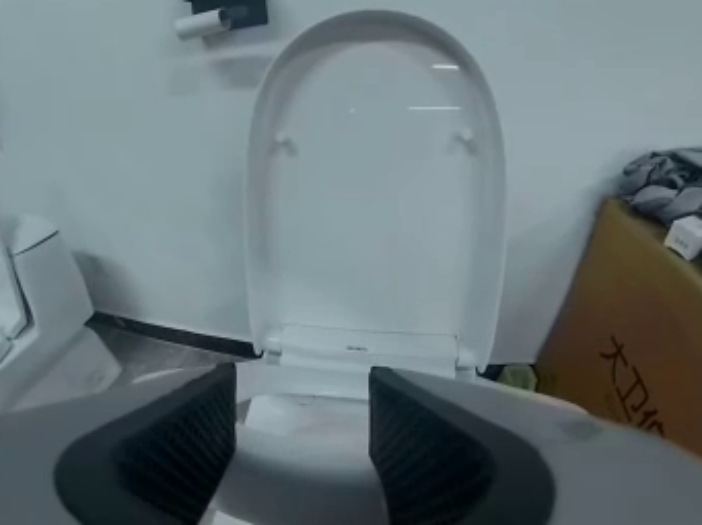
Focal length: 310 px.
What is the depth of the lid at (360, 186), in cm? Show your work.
Real span ≈ 37.1 cm
Edges: (246, 186), (503, 186)
Apparent span = 503 − 246 = 257 px
Depth = focal length × real span ÷ apparent span = 310 × 37.1 ÷ 257 = 44.8 cm
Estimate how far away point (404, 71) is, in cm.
39.8
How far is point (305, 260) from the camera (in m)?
0.513
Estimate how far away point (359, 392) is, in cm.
46.9
